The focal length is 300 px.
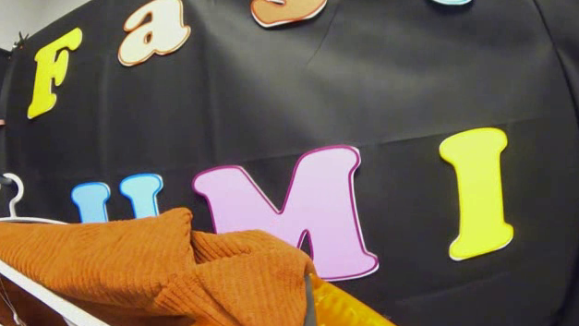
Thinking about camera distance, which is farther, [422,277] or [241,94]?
[241,94]

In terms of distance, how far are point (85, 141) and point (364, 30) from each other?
0.78 meters

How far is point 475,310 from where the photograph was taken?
470 mm

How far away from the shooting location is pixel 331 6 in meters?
0.60

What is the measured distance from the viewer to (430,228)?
511 millimetres

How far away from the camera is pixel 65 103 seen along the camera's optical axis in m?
0.69

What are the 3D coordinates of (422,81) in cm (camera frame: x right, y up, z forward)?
(27.7, 18.5, 54.5)

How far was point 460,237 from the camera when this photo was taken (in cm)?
49.7

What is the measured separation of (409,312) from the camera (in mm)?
496

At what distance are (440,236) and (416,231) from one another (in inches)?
2.04

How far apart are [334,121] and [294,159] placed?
0.12 metres

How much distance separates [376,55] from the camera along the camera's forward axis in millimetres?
569

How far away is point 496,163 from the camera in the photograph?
1.623ft

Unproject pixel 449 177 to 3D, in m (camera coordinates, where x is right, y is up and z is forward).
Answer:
(0.309, -0.038, 0.513)

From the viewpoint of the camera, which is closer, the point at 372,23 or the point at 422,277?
the point at 422,277

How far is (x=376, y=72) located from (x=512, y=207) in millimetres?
439

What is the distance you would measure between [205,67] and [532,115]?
770 millimetres

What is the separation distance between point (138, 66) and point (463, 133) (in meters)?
0.79

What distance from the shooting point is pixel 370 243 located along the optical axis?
20.75 inches

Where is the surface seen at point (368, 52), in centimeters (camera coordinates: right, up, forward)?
(17.1, 26.5, 57.2)
